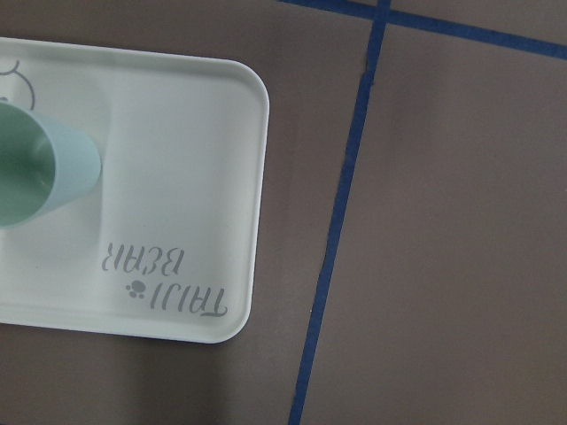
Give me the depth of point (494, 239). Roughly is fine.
34 centimeters
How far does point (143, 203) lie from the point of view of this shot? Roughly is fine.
33 centimeters
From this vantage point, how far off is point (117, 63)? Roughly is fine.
31 centimeters
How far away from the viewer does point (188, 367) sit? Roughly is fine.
35 centimeters
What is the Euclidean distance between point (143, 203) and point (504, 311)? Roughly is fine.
31 centimeters
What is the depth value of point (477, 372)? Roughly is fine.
35 centimeters
